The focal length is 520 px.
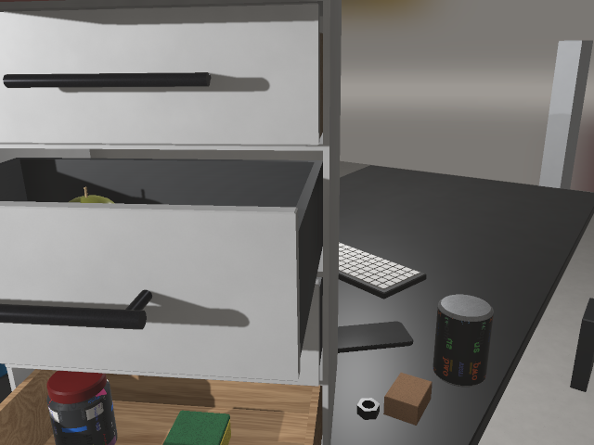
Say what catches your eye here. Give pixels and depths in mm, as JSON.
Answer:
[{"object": "jar", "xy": [81, 409], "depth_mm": 565}, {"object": "nut", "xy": [368, 409], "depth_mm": 667}, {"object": "can", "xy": [462, 339], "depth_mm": 703}, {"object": "keyboard", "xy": [375, 273], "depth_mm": 1057}]

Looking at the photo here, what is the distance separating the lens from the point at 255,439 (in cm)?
62.5

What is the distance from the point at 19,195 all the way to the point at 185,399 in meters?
0.325

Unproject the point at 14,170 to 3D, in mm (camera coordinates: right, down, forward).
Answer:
(-300, -56, 557)

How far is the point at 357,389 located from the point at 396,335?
0.495ft

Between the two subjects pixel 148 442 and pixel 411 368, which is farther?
pixel 411 368

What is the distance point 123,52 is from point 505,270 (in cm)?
91.4

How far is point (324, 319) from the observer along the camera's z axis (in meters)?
0.514

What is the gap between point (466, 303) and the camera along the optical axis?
72.9cm

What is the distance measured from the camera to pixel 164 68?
443 mm

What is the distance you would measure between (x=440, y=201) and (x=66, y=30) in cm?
131.1

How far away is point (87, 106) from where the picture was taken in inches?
18.16

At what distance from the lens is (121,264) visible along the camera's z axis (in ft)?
1.054

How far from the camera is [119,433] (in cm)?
63.9

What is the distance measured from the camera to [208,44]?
0.432 metres

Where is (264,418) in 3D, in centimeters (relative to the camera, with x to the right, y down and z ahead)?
(-4.0, 24.7, 66.1)

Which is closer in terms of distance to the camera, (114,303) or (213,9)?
(114,303)

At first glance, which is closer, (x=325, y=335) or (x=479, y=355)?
(x=325, y=335)
